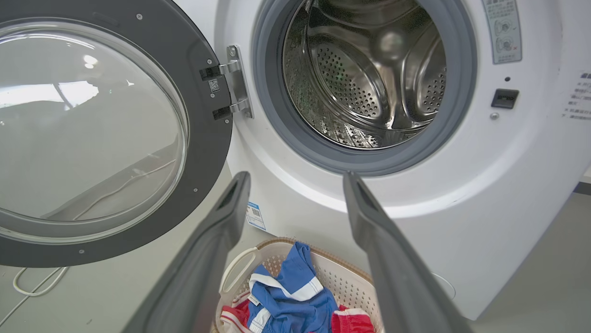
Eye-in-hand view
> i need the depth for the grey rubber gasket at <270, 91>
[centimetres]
45.0
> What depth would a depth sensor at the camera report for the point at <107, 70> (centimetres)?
31.7
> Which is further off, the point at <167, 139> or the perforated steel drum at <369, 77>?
perforated steel drum at <369, 77>
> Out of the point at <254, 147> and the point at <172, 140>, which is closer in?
point at <172, 140>
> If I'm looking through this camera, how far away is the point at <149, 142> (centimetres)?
38.9
